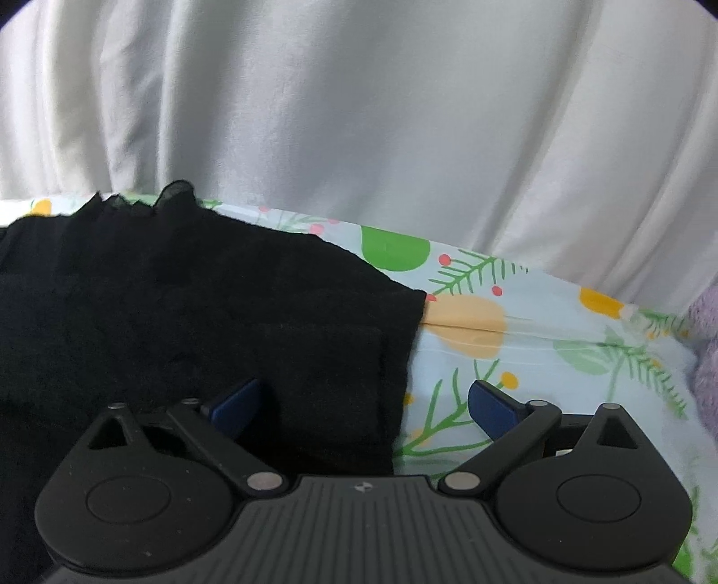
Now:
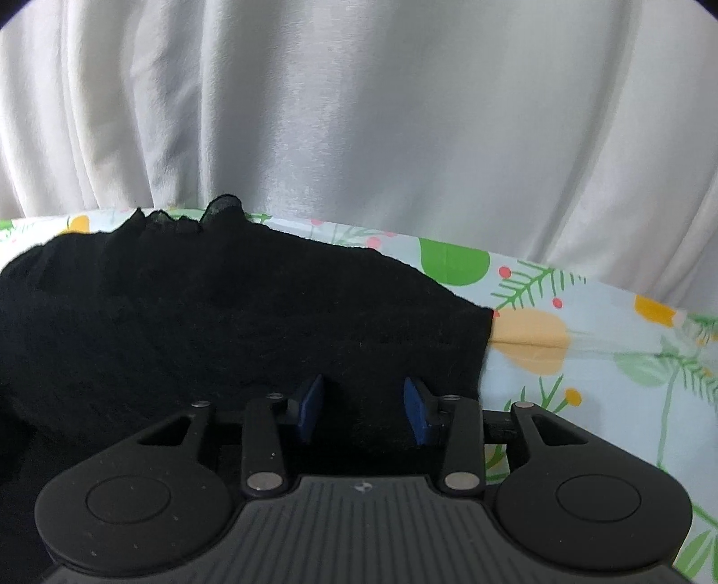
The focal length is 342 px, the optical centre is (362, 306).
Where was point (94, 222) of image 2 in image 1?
[55, 206]
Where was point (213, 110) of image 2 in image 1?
[172, 99]
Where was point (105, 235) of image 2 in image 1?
[64, 218]
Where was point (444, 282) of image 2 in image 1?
[382, 268]
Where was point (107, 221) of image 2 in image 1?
[67, 205]
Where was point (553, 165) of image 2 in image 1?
[500, 159]
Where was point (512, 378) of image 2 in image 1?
[445, 360]
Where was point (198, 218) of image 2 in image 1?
[152, 203]
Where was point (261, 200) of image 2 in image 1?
[214, 187]
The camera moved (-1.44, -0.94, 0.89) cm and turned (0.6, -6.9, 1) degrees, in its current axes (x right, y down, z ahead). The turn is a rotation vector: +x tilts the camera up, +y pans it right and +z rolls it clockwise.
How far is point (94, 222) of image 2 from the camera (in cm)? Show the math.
In image 1: (55, 206)
Lens distortion: too large to triangulate
Depth: about 28.0 cm
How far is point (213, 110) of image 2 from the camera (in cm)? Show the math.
In image 1: (172, 99)
Lens distortion: too large to triangulate
Depth: about 23.4 cm
